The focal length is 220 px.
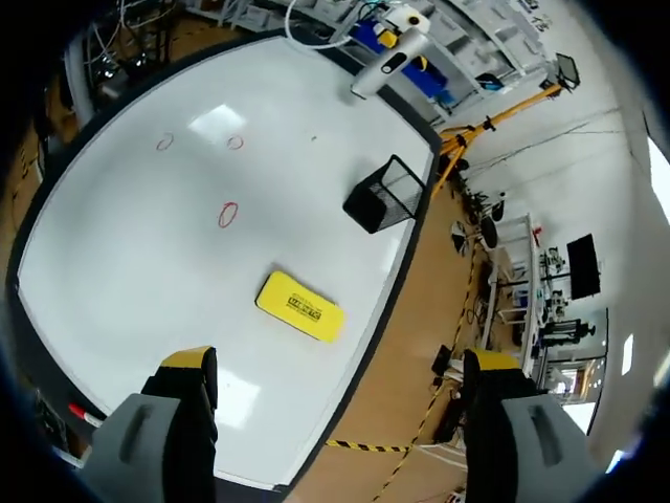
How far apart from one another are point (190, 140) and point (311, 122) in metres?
0.222

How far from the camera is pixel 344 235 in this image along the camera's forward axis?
1.120ft

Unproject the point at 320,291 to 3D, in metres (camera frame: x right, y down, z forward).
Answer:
(-0.027, 0.049, 0.302)

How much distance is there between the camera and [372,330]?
333 millimetres

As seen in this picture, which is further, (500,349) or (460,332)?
(500,349)

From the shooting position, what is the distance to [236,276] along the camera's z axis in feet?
0.816

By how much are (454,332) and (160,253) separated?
2086 mm

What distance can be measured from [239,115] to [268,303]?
0.303 meters

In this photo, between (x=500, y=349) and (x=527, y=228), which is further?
(x=500, y=349)

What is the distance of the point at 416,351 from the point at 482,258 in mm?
1562

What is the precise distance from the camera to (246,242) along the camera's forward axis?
263 millimetres

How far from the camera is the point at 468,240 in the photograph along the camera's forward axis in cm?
211.7

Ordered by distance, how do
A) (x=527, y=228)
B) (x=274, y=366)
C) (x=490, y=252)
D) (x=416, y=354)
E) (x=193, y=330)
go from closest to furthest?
(x=193, y=330), (x=274, y=366), (x=416, y=354), (x=527, y=228), (x=490, y=252)

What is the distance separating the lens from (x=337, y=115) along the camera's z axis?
395 millimetres

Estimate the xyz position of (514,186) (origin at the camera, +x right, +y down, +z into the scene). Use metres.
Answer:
(2.070, -0.840, 1.919)

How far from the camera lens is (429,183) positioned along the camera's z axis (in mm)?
507

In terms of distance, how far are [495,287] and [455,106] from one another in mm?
1902

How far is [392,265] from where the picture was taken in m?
0.380

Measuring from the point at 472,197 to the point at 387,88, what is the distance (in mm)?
2267

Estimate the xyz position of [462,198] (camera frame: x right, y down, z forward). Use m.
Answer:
(1.434, -0.684, 2.256)

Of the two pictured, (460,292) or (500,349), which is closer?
(460,292)

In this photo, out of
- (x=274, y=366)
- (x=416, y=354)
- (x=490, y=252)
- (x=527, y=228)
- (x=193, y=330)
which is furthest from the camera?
(x=490, y=252)

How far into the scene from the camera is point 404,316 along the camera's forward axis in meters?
1.428
